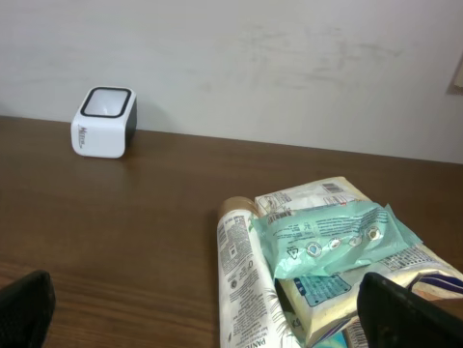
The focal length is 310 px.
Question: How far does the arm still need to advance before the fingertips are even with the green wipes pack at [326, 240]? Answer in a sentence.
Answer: Projected onto the approach axis, the distance from the fingertips to the green wipes pack at [326, 240] comes to 14.1 cm.

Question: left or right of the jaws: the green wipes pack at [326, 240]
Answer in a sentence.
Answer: Relative to the gripper, the green wipes pack at [326, 240] is on the right.

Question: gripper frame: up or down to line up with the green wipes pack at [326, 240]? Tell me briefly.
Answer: Move down.

